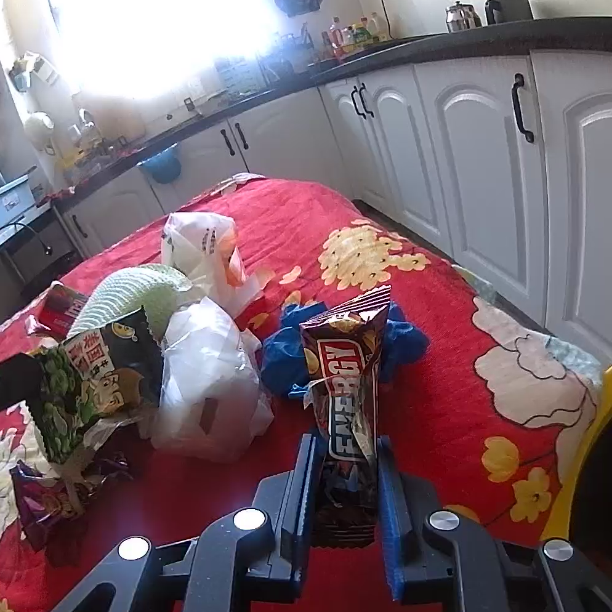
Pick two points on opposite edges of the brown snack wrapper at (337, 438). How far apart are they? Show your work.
Physical span ≈ 7.9 cm
Endpoints: (331, 546), (345, 302)
Apparent span = √((345 - 331)² + (546 - 302)²) = 244 px
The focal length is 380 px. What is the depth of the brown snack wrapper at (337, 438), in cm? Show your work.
Depth = focal length · physical span / apparent span = 380 · 7.9 / 244 = 12.3 cm
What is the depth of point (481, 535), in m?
0.072
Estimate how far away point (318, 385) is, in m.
0.119
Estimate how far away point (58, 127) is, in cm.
132.0
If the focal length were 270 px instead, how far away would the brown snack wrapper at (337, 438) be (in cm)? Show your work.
Depth = focal length · physical span / apparent span = 270 · 7.9 / 244 = 8.7 cm
